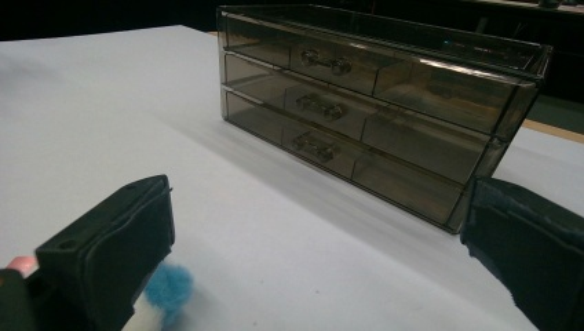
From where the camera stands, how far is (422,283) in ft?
0.54

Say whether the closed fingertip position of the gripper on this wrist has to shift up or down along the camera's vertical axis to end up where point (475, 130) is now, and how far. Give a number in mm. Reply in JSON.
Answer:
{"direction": "up", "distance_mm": 26}

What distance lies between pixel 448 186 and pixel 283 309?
0.401ft

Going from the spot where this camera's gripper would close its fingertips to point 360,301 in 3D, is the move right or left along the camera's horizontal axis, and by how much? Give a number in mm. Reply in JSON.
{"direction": "right", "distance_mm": 26}

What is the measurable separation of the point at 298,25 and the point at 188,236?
16.0cm

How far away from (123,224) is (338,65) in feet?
0.57

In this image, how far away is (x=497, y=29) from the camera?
4.900 feet

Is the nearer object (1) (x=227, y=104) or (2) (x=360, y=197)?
(2) (x=360, y=197)

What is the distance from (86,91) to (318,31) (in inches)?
11.56

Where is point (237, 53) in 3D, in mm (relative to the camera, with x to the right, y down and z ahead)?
(-46, -97, 258)

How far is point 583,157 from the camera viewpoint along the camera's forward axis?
12.05 inches

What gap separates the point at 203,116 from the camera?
31.5 cm

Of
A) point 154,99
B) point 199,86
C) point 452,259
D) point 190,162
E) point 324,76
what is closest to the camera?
point 452,259

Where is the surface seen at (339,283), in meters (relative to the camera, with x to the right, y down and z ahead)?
(0.026, 0.063, 0.160)

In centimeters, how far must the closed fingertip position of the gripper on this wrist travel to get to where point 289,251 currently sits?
7.8

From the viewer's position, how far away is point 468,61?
0.16 meters

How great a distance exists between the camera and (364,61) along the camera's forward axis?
190mm

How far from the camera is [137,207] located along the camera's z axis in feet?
0.23

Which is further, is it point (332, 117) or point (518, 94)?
point (332, 117)

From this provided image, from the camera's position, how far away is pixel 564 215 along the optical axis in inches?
2.55

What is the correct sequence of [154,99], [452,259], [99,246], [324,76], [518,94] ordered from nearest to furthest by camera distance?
1. [99,246]
2. [518,94]
3. [452,259]
4. [324,76]
5. [154,99]

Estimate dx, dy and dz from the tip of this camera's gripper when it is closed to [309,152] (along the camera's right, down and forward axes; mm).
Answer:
(6, -17, 134)

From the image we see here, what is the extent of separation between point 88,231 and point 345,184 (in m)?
0.19

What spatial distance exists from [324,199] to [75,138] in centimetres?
22.2

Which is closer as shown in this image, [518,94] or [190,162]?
[518,94]

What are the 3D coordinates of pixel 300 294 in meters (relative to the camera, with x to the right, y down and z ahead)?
(0.005, 0.066, 0.153)

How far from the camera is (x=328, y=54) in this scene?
0.669 ft
